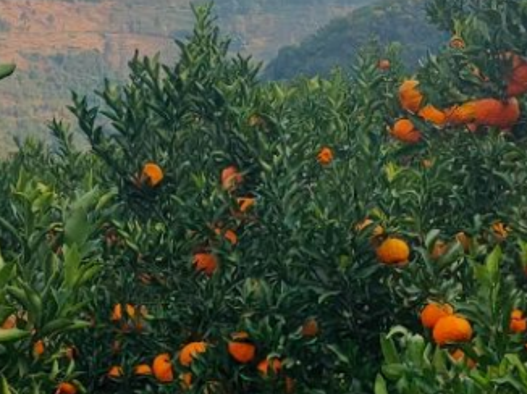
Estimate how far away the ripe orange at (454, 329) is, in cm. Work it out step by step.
Endpoints: (431, 329), (472, 329)
Actual size ≈ 16.3 cm
Size in the image = 472 - 431 = 41 px
Focal length ≈ 1010 px
Distance from the camera = focal length × actual size / size in the image = 1010 × 16.3 / 41 = 401.5 cm
